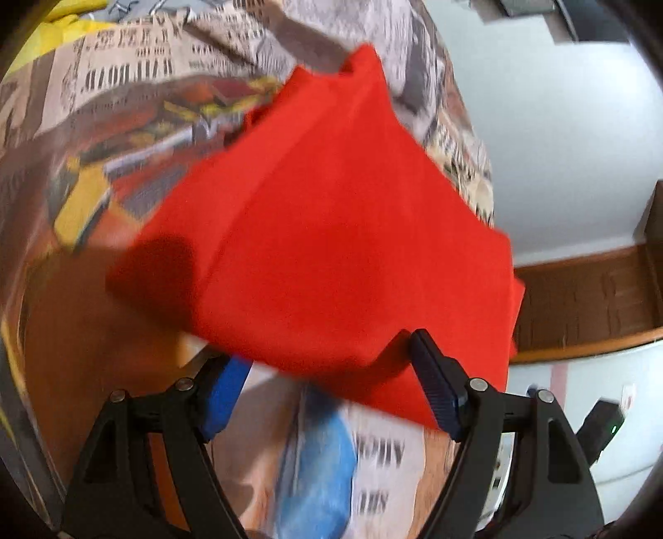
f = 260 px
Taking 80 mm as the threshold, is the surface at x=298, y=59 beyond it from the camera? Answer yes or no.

yes

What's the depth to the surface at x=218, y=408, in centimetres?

Roughly 6.9 cm from the viewpoint.

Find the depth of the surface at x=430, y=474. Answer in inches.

5.6 in.

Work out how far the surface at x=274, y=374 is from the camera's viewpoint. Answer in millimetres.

Depth: 121 mm.

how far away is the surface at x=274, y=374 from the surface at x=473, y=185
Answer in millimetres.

The distance is about 445 mm.

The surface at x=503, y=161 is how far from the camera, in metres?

Its depth is about 1.150 m.

